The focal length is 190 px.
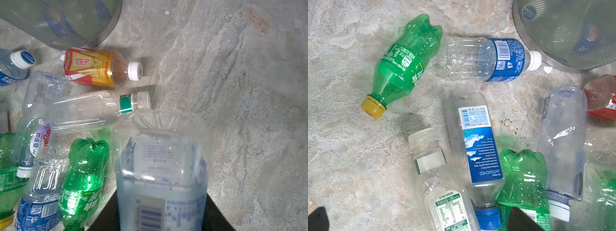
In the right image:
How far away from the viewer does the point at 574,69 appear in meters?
0.416

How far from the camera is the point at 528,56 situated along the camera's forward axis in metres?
0.333

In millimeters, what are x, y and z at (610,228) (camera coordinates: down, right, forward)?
(128, 176, 292)

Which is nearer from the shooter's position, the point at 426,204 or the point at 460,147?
the point at 426,204

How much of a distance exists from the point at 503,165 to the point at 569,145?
10.0cm

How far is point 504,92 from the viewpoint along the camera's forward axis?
14.07 inches

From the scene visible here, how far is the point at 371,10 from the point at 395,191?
0.283m

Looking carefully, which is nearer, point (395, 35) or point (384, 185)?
point (384, 185)

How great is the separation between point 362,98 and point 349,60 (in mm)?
63

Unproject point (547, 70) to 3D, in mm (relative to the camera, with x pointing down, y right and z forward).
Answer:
(-81, 153, 403)

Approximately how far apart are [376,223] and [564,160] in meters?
0.265

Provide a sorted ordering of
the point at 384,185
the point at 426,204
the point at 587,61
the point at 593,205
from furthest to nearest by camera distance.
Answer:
1. the point at 587,61
2. the point at 593,205
3. the point at 384,185
4. the point at 426,204

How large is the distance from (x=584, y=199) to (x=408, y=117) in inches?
10.46

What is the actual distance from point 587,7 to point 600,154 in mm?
226

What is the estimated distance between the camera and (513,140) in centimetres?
34.2

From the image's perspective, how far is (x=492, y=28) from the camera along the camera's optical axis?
382 mm

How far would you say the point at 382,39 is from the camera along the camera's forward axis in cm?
29.8

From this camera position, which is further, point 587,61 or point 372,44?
point 587,61

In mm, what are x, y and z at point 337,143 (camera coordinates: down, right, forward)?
(37, -174, 240)

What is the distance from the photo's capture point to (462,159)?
0.261m

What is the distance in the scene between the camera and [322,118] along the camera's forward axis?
0.239m

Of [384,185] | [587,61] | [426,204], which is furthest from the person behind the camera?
[587,61]

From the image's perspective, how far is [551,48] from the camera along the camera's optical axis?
1.218 ft
